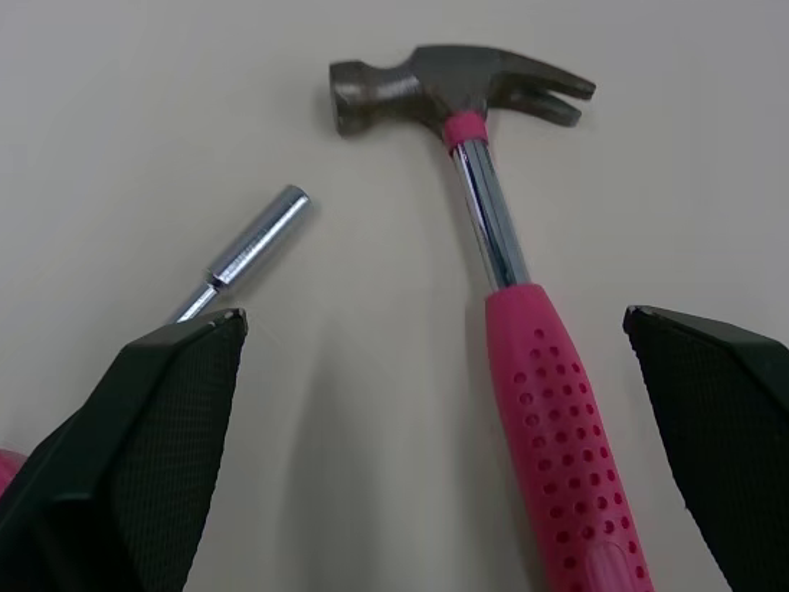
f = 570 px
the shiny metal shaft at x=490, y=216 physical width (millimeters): 10
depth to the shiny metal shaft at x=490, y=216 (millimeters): 151
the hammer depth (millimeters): 164
